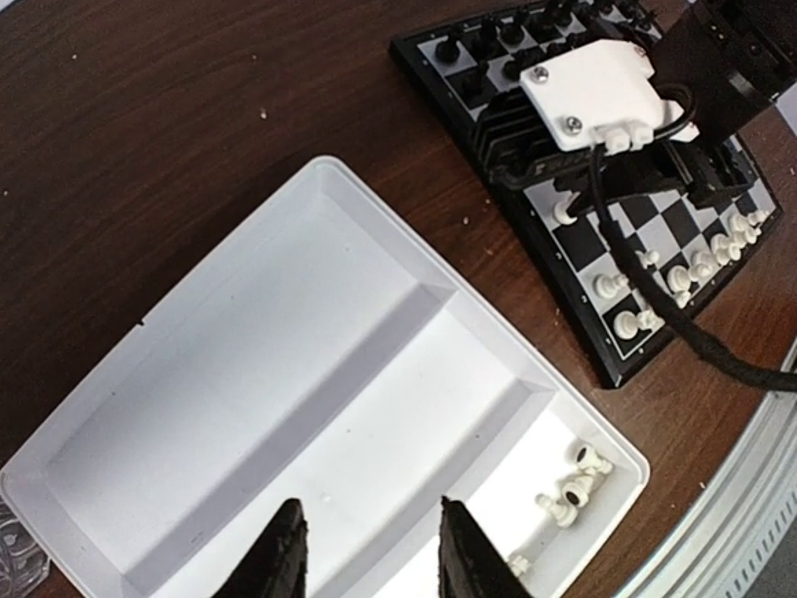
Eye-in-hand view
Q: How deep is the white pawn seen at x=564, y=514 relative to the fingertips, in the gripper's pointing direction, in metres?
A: ~0.097 metres.
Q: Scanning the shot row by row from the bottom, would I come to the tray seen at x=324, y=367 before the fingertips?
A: No.
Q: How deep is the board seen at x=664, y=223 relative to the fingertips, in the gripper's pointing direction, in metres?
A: ~0.221 metres.
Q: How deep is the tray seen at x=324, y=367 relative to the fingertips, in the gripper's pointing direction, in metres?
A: ~0.151 metres.
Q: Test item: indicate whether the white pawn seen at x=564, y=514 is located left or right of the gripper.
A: Right.
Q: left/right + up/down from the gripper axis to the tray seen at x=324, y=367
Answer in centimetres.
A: Left: 2.8 centimetres, down: 6.3 centimetres.
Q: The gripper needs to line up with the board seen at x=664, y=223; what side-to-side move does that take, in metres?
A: Right: 0.211 metres.
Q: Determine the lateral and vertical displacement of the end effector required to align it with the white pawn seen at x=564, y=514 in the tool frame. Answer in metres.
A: Right: 0.114 metres, down: 0.139 metres.
